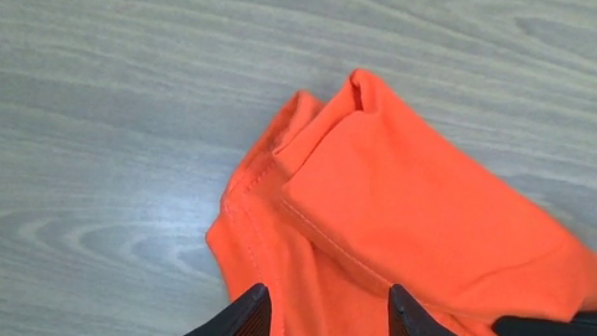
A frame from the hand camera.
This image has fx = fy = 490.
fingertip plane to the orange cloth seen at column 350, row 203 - 8cm
